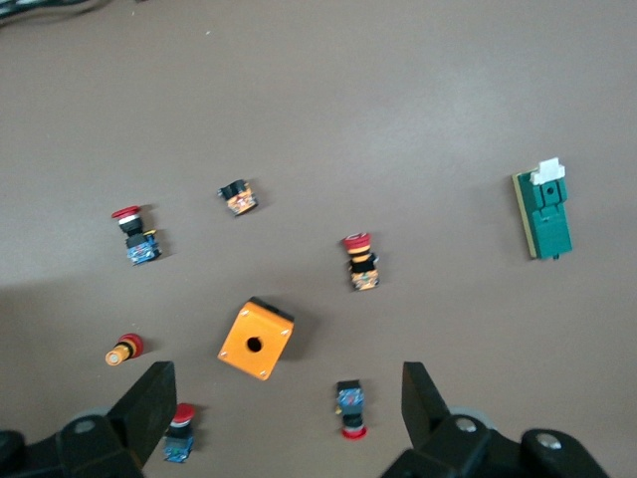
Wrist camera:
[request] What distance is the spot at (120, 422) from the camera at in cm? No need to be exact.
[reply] 11 cm
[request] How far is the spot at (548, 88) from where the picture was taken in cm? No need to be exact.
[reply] 52 cm
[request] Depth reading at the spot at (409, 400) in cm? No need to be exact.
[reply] 14 cm
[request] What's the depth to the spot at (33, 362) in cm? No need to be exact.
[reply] 59 cm
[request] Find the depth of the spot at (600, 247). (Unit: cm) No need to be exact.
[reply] 54 cm
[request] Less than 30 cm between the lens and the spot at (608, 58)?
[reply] Nope
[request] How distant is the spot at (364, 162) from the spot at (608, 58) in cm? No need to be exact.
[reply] 35 cm
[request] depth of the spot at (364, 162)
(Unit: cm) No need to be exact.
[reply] 54 cm
